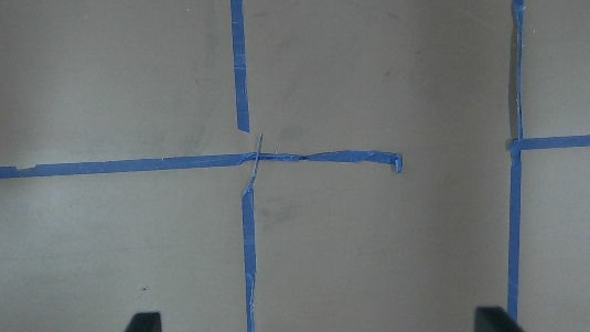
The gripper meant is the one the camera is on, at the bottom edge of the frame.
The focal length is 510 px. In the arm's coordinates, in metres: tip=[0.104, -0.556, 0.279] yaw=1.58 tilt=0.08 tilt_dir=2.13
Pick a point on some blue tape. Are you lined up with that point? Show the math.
Blue tape: pixel (238, 99)
Spot straight below the gripper: (270, 185)
Gap right in the picture: about -0.025 m
Gap up in the picture: about 0.073 m
Picture right, in the arm's axes = (cos(yaw), sin(yaw)) = (cos(1.58), sin(1.58)) = (-0.009, 1.000)
Picture up, in the arm's axes = (-sin(yaw), cos(yaw)) = (-1.000, -0.009)
Move = gap right * picture right + gap up * picture up = -0.025 * (-0.009, 1.000) + 0.073 * (-1.000, -0.009) = (-0.073, -0.026) m
Target = tip + move = (0.104, -0.556) + (-0.073, -0.026) = (0.031, -0.582) m
Distance to move = sqrt((-0.073)^2 + (-0.026)^2) = 0.077 m
Lined up (within 0.02 m)? 0.077 >= 0.02, so no
